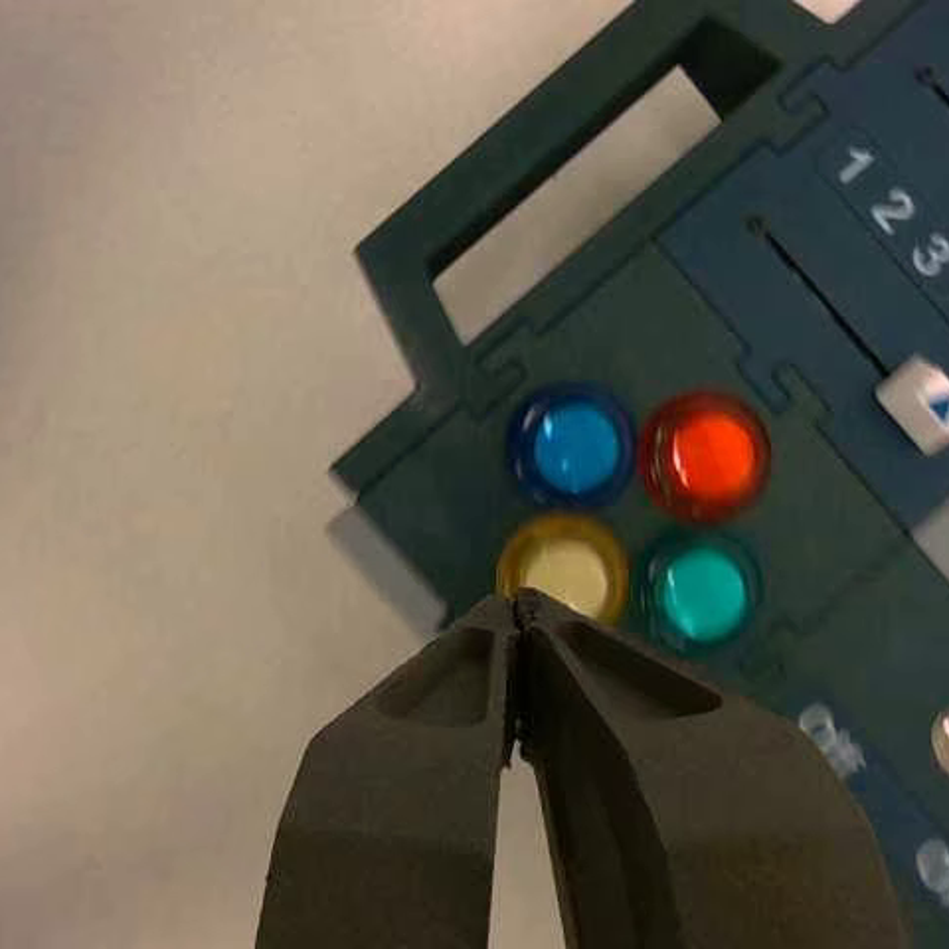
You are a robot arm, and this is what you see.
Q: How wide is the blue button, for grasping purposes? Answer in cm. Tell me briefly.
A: Looks like 3.0 centimetres.
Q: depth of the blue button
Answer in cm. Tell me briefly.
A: Estimated at 20.2 centimetres.
